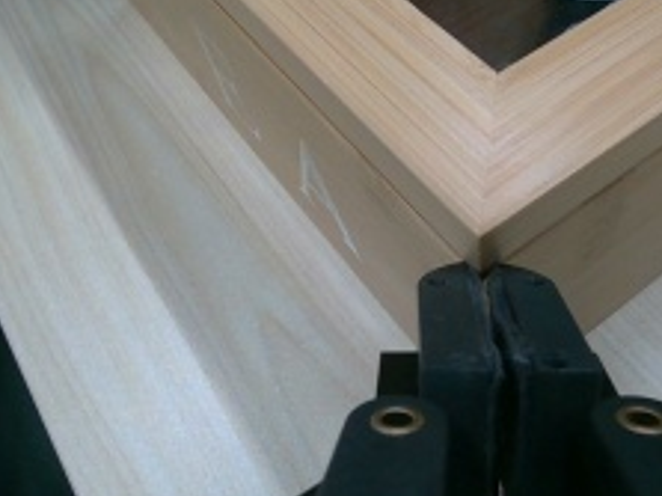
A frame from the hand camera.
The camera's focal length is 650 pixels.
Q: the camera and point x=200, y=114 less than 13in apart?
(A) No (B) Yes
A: (B)
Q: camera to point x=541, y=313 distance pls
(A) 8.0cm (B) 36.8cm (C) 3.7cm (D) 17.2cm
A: (A)
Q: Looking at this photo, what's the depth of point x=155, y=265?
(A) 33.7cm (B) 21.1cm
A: (B)
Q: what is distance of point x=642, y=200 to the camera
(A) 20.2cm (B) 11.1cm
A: (B)
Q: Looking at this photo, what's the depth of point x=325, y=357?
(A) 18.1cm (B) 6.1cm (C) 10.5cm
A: (A)
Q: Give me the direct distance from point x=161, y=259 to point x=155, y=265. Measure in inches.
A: 0.1in
